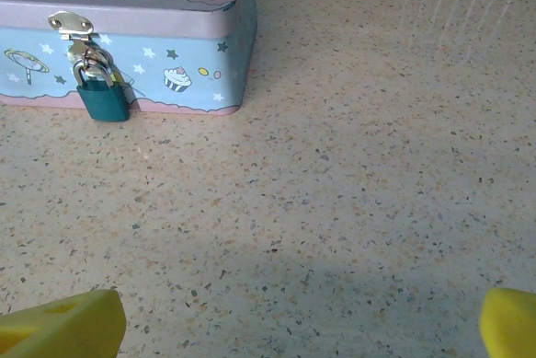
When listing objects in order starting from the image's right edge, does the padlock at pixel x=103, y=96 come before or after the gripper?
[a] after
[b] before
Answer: a
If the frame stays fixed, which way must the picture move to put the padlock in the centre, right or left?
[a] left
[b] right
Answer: b
